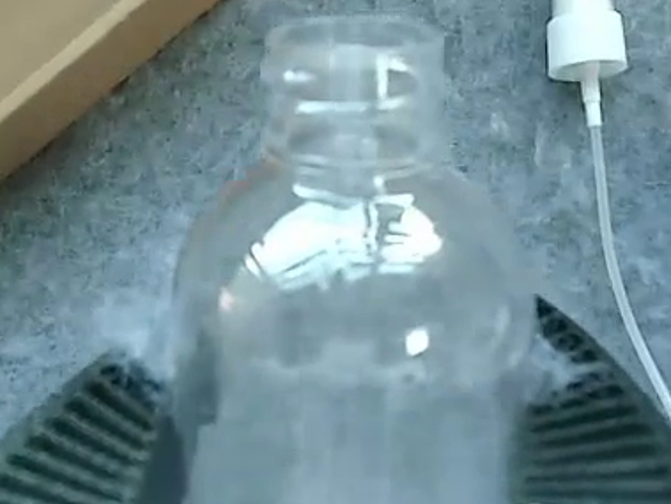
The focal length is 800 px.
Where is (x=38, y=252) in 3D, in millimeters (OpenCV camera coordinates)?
(-101, 0, 265)

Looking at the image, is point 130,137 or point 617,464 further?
point 130,137

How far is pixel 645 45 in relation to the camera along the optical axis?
257mm

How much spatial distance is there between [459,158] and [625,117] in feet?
0.17

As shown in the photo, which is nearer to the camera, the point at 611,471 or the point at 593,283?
the point at 611,471

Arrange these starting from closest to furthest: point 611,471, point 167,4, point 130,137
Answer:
point 611,471 → point 167,4 → point 130,137

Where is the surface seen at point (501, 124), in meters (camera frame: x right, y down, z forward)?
(0.053, -0.041, 0.258)

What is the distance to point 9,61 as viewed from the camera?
0.27m

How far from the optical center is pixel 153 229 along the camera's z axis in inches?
10.34

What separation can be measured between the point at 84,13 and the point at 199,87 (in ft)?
0.16

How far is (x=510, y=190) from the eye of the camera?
0.26 metres

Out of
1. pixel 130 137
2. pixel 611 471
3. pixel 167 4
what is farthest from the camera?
pixel 130 137

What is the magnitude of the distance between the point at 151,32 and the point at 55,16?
1.96 inches

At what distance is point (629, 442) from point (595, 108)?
17.6 cm

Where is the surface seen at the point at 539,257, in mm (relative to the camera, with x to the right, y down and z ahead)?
(63, 1, 254)

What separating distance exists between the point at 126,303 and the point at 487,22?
0.15 metres

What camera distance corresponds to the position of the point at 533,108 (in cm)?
25.8

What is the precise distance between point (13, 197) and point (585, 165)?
18.8 centimetres

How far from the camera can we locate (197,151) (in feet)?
0.86

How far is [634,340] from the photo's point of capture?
9.90 inches

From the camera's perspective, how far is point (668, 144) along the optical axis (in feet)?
0.83

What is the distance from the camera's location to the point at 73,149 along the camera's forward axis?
0.872ft
